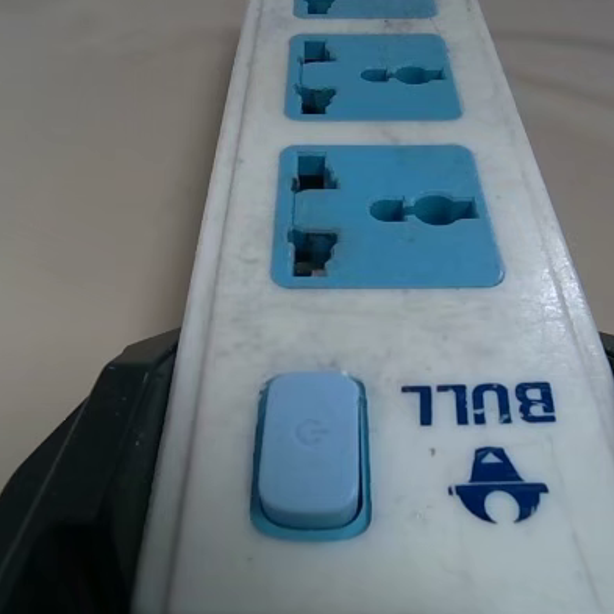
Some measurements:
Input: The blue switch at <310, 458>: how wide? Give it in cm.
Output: About 1.2 centimetres across.
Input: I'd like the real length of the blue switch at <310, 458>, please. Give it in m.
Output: Estimated 0.018 metres.
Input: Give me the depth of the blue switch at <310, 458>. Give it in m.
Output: About 0.066 metres from the camera.
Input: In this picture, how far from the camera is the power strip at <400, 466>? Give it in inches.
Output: I'd say 2.7 inches.
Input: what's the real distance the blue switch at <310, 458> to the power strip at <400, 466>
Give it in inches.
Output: 0.4 inches
